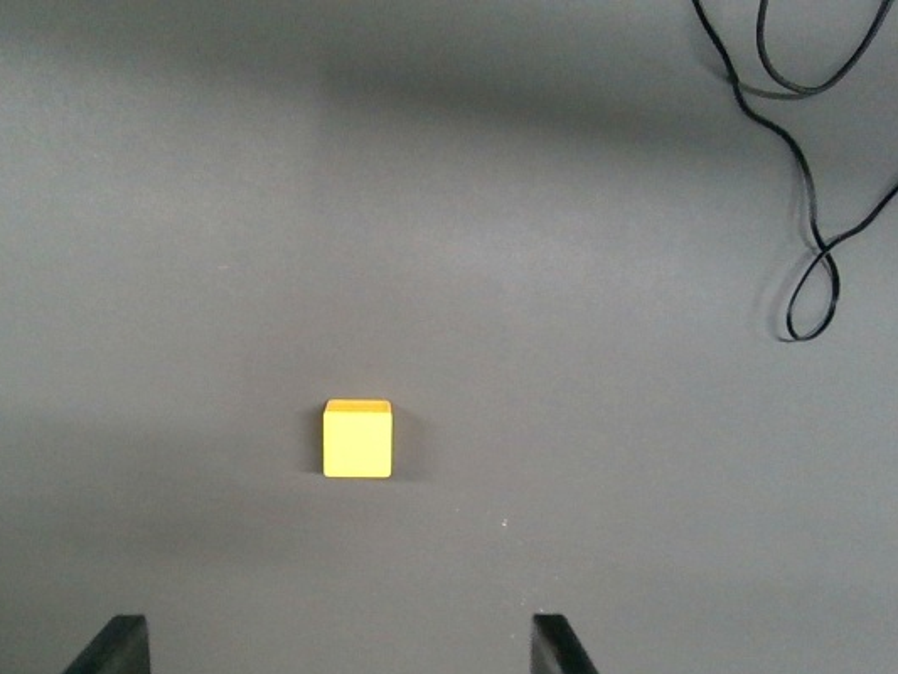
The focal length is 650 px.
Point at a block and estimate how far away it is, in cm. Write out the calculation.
Location: (356, 422)
Edges: (324, 438), (391, 438)
Size in pixels = 391 - 324 = 67 px
Actual size: about 4.9 cm
Distance from the camera = focal length * actual size / size in pixels = 650 * 4.9 / 67 = 47.5 cm
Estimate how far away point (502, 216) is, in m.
0.501
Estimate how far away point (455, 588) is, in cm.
55.9
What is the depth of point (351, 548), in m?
0.551
